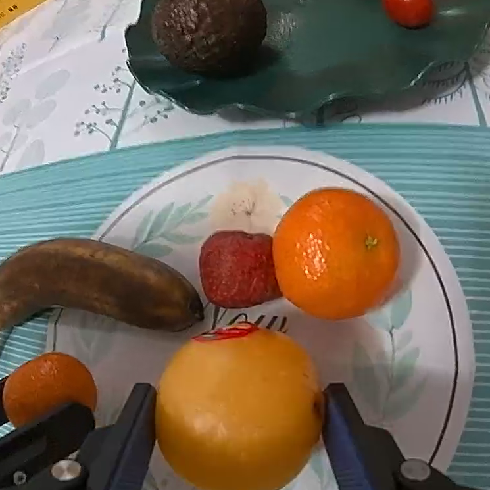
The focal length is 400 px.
Question: If objects in the photo were listed from top to bottom, which of the large orange fruit @ (337, 254) or the avocado would come later?
Answer: the large orange fruit

Question: A bar sliding in from the left side of the image would reach which one last, the large orange fruit @ (337, 254) or the avocado?
Answer: the large orange fruit

Question: From the camera's view, which side of the small red fruit @ (407, 2) faces away from the avocado, left or right, so a sideways reach there won't hit the avocado?
Answer: right

Question: Answer true or false: the avocado would be the shorter one if set beside the small red fruit @ (407, 2).
Answer: false

Question: Claim one says the avocado is the smaller object; claim two says the small red fruit @ (407, 2) is the smaller object. Which is right, claim two or claim one?
Answer: claim two

